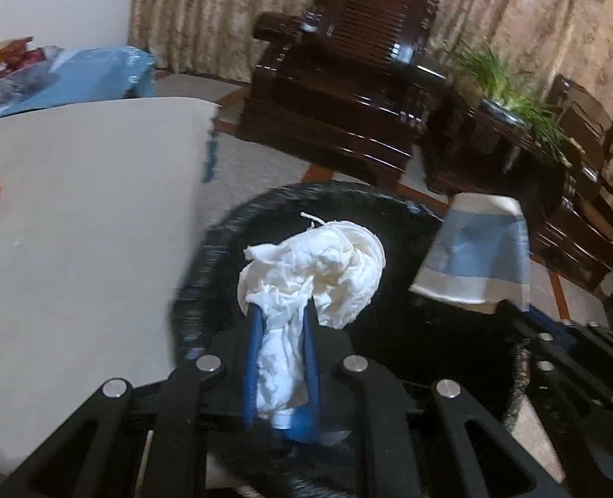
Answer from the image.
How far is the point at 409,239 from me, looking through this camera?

36.0cm, roughly.

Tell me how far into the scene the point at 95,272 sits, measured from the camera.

Approximately 23.2cm.

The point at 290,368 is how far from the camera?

That's 9.8cm.

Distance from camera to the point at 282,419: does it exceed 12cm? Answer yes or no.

no

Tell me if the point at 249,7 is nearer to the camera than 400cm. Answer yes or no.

yes

